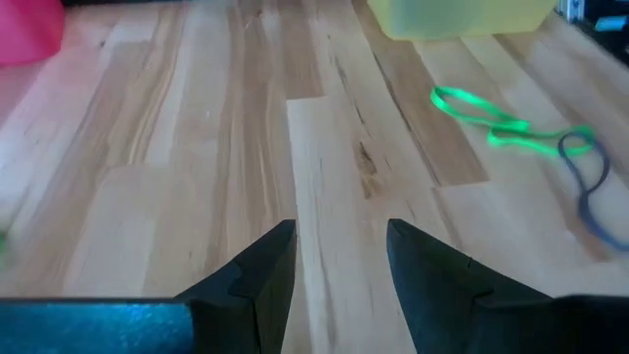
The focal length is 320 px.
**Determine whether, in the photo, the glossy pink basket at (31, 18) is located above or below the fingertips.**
above

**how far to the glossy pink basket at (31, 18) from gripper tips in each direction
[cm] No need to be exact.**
left by 26, then up by 9, then forward by 21

